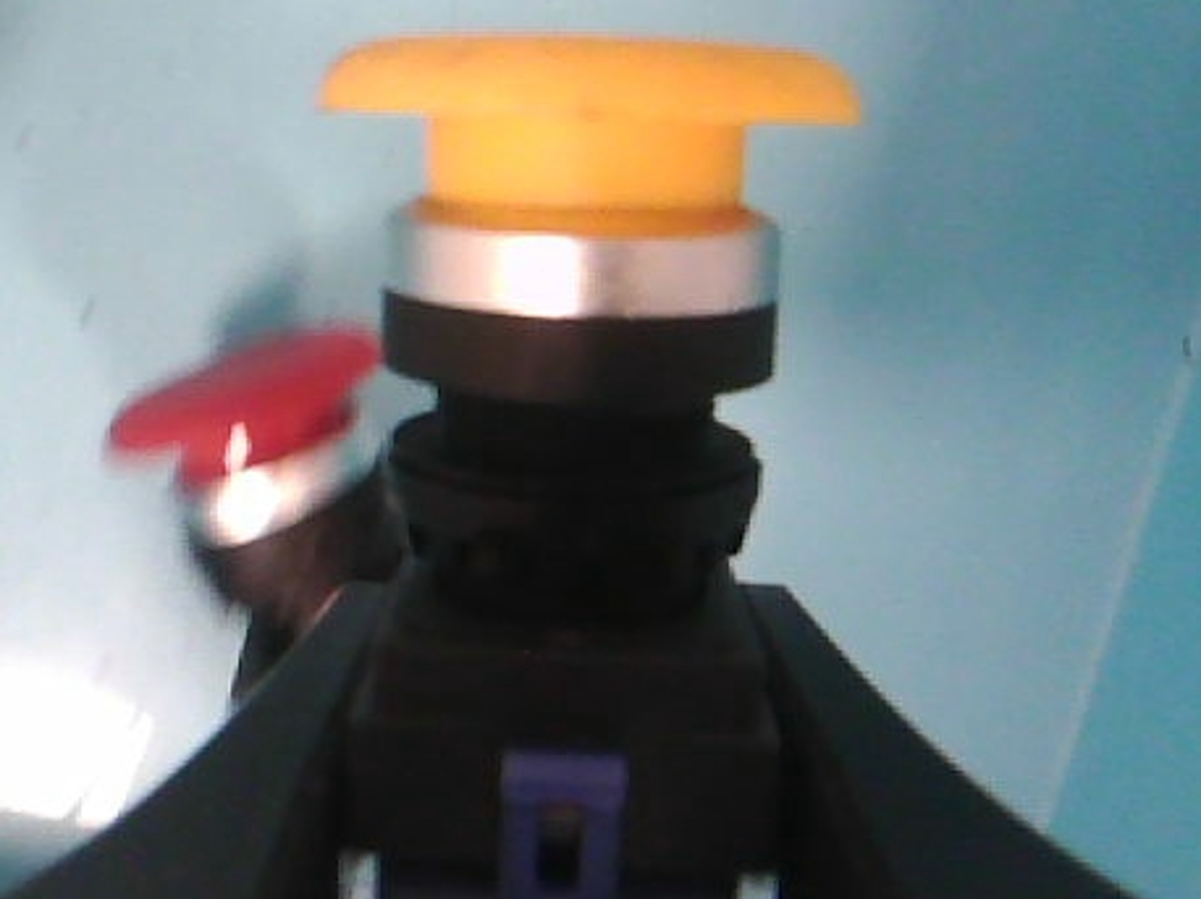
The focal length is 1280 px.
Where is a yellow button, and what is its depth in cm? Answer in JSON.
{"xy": [580, 134], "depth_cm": 8.7}
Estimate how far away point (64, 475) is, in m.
0.212
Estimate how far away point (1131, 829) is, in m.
0.202
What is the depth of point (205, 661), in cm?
21.7
